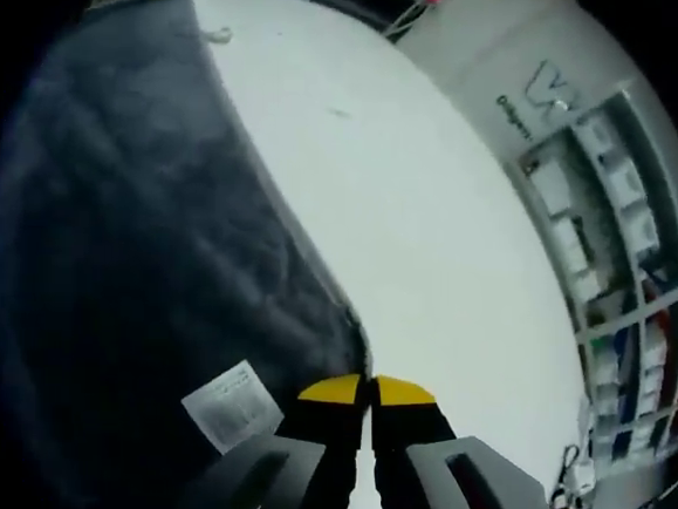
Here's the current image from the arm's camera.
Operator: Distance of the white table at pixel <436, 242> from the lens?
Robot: 200mm
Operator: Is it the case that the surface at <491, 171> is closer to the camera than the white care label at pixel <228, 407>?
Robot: No
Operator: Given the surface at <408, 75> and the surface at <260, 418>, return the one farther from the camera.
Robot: The surface at <408, 75>
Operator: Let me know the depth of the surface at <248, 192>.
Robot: 124mm
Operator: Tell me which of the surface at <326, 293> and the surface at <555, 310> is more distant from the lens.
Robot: The surface at <555, 310>
